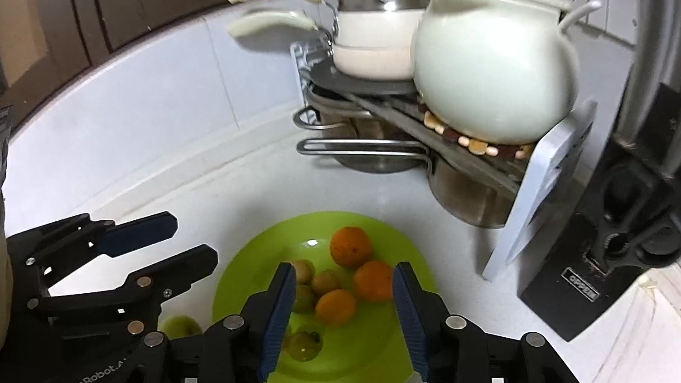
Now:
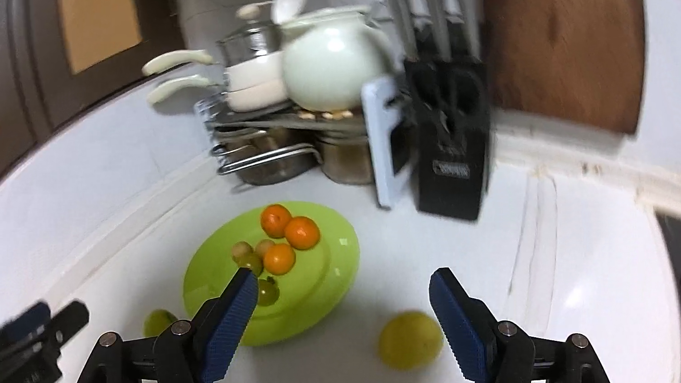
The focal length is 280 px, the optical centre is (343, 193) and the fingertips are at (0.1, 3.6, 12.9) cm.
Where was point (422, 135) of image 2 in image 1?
[573, 224]
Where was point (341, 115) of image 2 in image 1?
[483, 150]
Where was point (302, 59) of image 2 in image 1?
[451, 46]
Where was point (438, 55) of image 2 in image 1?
[660, 167]
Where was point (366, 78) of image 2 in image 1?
[541, 121]
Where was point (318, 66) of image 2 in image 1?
[472, 67]
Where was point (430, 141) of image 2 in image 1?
[578, 241]
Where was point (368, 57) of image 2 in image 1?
[552, 88]
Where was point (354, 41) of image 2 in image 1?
[540, 53]
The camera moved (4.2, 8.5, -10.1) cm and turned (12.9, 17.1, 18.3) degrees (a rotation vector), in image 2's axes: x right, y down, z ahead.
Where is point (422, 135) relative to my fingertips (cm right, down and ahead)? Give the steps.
Match in image 1: (573, 224)
Lens distortion: large, but it mostly cancels out here
Without the rotation = (573, 224) rotated by (-12.9, -17.1, -18.3) degrees = (469, 226)
Parallax in y = 226 - 135 = 91 px
Pixels from centre = 226 - 193 = 33 px
Depth = (focal length × move down - pixels from centre × move ahead) / parallax = (280 × 8.5 - 33 × (-10.1)) / 91 = (2380 - (-333.3)) / 91 = 2713.3 / 91 = 29.8 cm
Right of the camera ≈ 8.7 cm
Down from the camera ≈ -6.4 cm
From the fingertips = (right, down, depth) - fingertips = (8.7, -6.4, 29.8) - (0.1, 3.6, 12.9) = (8.6, -10.0, 16.9) cm
Would closing now pinch that exact spot? no
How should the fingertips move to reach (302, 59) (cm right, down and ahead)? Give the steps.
Match in image 1: (451, 46)
Lens distortion: large, but it mostly cancels out here
Without the rotation = (451, 46) rotated by (-12.9, -17.1, -18.3) degrees = (323, 113)
Parallax in y = 113 - 59 = 54 px
Pixels from centre = 113 - 193 = -80 px
Depth = (focal length × move down - pixels from centre × move ahead) / parallax = (280 × 8.5 - (-80) × (-10.1)) / 54 = (2380 - 808) / 54 = 1572 / 54 = 29.1 cm
Right of the camera ≈ -4.6 cm
Down from the camera ≈ -15.3 cm
From the fingertips = (right, down, depth) - fingertips = (-4.6, -15.3, 29.1) - (0.1, 3.6, 12.9) = (-4.7, -18.9, 16.2) cm
Would closing now pinch that exact spot? no
